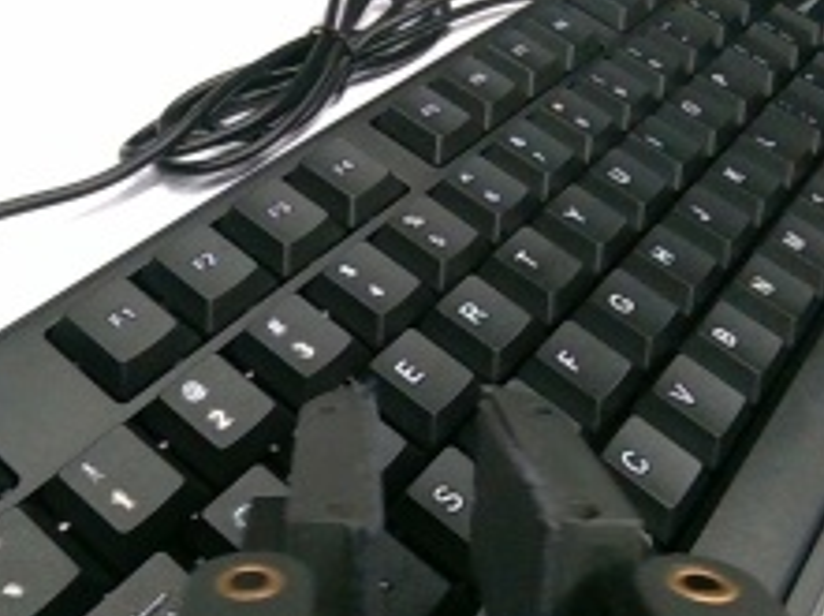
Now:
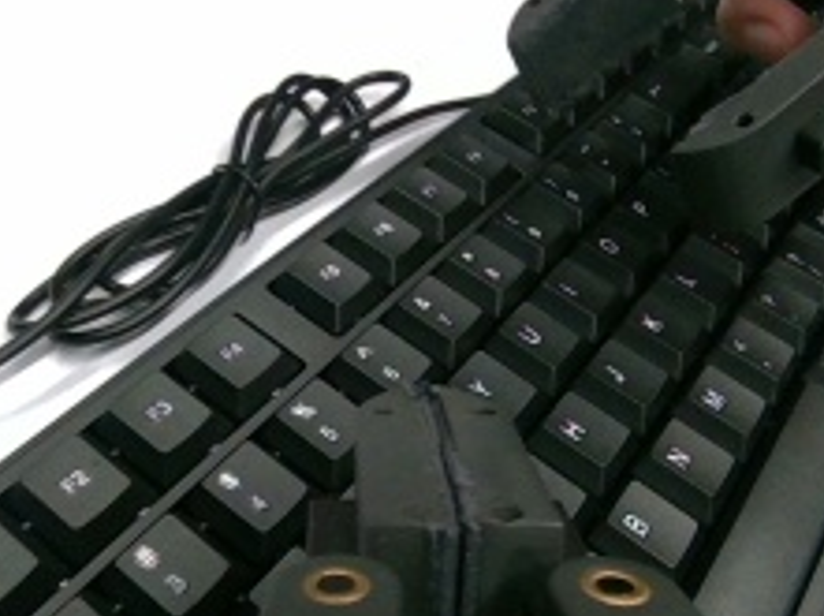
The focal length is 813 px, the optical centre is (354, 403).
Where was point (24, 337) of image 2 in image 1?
[132, 163]
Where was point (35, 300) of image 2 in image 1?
[146, 135]
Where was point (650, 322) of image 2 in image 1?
[732, 174]
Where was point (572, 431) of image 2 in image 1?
[662, 256]
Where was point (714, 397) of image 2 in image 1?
[794, 239]
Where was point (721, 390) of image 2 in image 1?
[801, 234]
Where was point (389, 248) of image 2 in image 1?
[485, 94]
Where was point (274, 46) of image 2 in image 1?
out of view
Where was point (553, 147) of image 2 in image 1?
[634, 25]
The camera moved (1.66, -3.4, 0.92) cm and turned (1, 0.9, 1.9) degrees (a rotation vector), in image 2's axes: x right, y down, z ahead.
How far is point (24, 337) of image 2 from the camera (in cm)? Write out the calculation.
Match in image 1: (132, 163)
Lens distortion: small
Without the rotation = (132, 163) rotated by (-1, -0.9, -1.9) degrees = (112, 185)
Shift in y = 185 - 337 = -152 px
Pixels from centre = 185 - 403 = -218 px
Depth = (focal length · move down - pixels from centre · move ahead) / shift = (813 · (-3.4) - (-218) · 0.92) / (-152) = (-2764.2 - (-200.56)) / (-152) = -2563.64 / (-152) = 16.9 cm
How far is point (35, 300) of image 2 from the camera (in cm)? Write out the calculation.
Match in image 1: (146, 135)
Lens distortion: small
Without the rotation = (146, 135) rotated by (-1, -0.9, -1.9) degrees = (125, 157)
Shift in y = 157 - 300 = -143 px
Pixels from centre = 157 - 403 = -246 px
Depth = (focal length · move down - pixels from centre · move ahead) / shift = (813 · (-3.4) - (-246) · 0.92) / (-143) = (-2764.2 - (-226.32)) / (-143) = -2537.88 / (-143) = 17.7 cm
